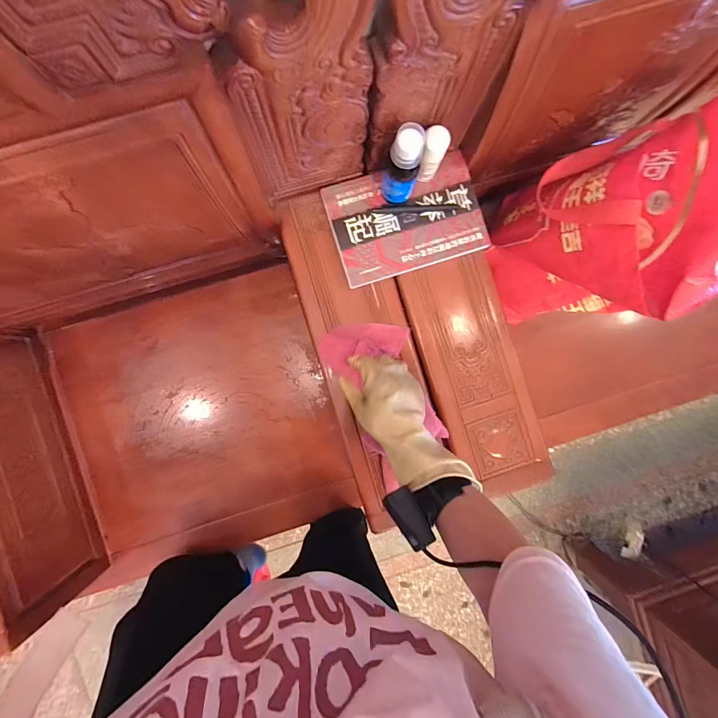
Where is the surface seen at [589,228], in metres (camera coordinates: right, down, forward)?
(0.329, -0.186, 0.531)

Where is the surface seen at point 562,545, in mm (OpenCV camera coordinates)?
(727, 670, 1333)

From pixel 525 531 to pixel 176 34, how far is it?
1557mm

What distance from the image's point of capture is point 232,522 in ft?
2.767

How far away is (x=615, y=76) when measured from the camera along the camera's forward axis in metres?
0.489

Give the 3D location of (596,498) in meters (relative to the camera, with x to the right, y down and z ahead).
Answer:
(0.876, 0.516, 1.372)

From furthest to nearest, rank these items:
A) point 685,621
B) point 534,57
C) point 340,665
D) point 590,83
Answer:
point 685,621
point 590,83
point 534,57
point 340,665

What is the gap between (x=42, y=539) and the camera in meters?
0.663

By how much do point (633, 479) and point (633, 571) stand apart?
1.129 feet

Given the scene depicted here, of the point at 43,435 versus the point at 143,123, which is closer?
the point at 143,123

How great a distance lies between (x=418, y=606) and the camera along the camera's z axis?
1304 millimetres

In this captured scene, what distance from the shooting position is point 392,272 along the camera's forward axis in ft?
1.895

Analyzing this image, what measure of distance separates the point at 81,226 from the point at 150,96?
216 mm

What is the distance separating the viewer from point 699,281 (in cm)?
45.2

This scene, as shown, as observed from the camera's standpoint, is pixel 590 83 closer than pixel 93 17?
No

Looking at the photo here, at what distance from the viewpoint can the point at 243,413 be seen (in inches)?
32.69

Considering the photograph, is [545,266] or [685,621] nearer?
[545,266]

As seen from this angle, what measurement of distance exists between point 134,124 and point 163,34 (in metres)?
0.101

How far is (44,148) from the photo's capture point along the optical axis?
13.89 inches

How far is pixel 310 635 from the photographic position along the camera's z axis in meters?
0.254

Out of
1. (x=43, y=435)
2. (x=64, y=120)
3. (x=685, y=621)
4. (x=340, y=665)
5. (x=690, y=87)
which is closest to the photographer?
(x=340, y=665)

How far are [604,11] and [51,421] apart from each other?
1.079m

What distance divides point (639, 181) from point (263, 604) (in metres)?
0.623
